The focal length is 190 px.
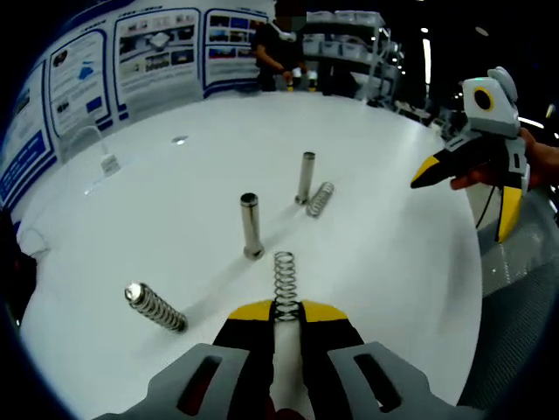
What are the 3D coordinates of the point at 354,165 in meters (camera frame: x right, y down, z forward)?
(0.119, -0.081, 0.285)

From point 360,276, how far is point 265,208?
116 mm

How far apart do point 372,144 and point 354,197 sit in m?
0.25

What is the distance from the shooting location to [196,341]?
0.308ft

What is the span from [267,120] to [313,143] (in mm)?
193

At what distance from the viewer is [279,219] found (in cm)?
18.5

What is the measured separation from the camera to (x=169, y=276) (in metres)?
0.13

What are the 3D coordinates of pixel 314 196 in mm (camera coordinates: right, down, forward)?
(36, -21, 207)

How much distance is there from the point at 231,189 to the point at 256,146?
0.13 m

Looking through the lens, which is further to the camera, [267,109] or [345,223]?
[267,109]

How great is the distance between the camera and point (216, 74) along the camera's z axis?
1636mm

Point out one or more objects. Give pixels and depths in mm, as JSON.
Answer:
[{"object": "loose spring", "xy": [320, 198], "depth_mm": 201}, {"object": "bare upright metal pin", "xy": [251, 226], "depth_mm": 124}, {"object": "small spring", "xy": [284, 278], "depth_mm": 137}]

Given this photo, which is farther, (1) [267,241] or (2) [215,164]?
(2) [215,164]

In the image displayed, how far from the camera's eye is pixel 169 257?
14.0 cm

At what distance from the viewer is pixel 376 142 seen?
0.41 metres

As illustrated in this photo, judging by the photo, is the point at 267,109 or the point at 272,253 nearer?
the point at 272,253

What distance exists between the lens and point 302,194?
196mm

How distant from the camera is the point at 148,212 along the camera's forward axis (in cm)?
17.9
